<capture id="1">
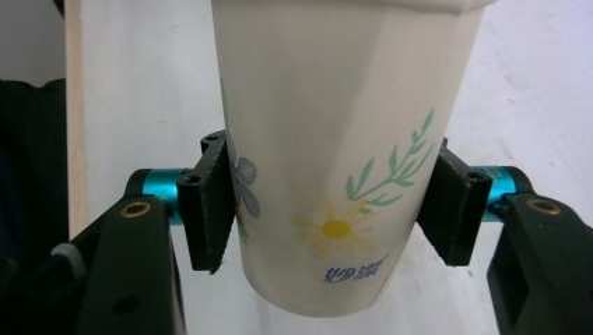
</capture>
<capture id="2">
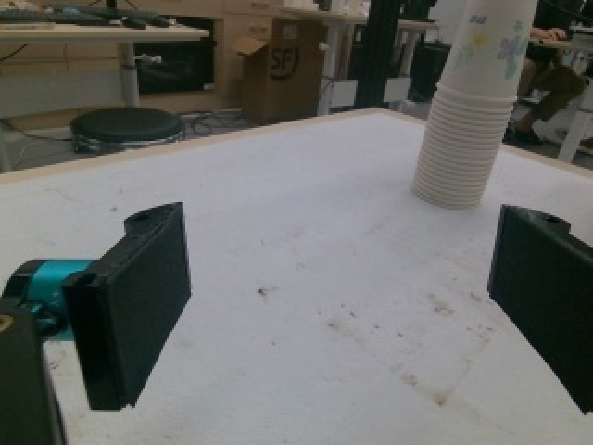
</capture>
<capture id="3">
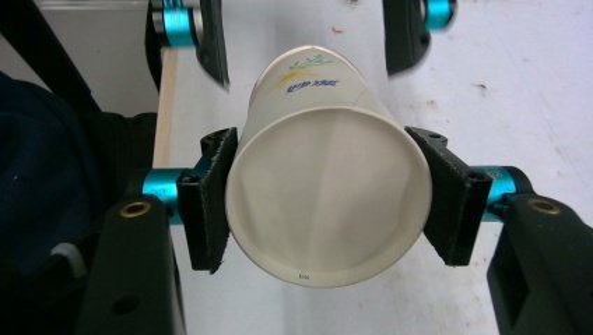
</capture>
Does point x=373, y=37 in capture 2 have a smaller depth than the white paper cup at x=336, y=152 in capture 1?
nope
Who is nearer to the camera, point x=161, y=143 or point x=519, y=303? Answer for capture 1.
point x=519, y=303
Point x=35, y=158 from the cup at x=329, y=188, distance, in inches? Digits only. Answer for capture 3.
11.1
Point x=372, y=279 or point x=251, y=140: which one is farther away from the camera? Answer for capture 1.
point x=372, y=279
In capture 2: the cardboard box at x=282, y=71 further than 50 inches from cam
yep
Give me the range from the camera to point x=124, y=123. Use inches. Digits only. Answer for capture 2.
46.8
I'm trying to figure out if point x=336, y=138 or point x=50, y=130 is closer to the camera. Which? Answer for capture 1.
point x=336, y=138
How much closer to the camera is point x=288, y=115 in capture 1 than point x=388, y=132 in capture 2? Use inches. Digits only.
22.1
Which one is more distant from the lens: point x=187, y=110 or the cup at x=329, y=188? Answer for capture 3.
point x=187, y=110
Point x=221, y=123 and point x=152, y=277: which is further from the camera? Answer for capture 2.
point x=221, y=123
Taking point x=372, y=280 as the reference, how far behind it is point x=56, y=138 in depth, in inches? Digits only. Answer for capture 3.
3.4
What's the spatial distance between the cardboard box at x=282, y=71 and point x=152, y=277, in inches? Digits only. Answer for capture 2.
107.4
